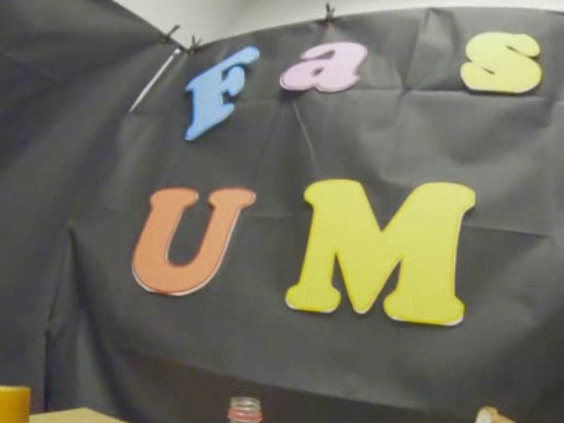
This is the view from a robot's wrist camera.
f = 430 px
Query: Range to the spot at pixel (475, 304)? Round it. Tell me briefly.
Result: 26 inches or so.
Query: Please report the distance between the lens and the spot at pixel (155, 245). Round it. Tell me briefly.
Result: Approximately 44 inches.
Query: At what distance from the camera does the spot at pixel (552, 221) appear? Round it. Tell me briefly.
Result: It's about 26 inches away.
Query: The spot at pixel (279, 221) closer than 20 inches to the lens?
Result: Nope
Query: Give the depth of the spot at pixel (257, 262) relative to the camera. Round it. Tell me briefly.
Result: It's 37 inches away.
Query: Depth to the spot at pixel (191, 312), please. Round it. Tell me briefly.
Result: I'd say 38 inches.
